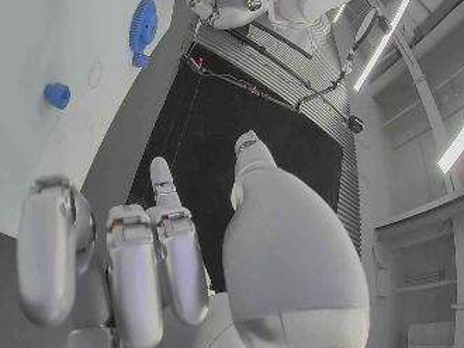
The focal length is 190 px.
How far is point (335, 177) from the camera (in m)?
1.293
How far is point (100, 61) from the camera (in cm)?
15.9
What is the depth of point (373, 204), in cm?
168.7
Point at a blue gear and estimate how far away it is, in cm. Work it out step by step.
Pixel: (145, 23)
Endpoints: (137, 53), (150, 1)
Span in pixels = sqrt((150 - 137)^2 + (53 - 1)^2) = 54 px
Real span ≈ 5.9 cm
Distance from the camera = focal length * real span / span in pixels = 190 * 5.9 / 54 = 20.8 cm
